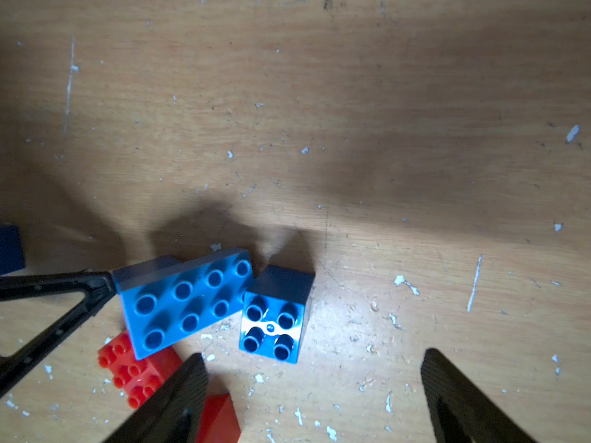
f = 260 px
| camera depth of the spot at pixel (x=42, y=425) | 23.2 centimetres |
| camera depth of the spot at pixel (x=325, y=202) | 15.2 centimetres |
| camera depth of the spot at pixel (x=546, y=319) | 13.8 centimetres |
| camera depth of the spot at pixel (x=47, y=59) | 17.4 centimetres |
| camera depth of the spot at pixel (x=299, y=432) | 18.2 centimetres |
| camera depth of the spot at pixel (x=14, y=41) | 17.7 centimetres |
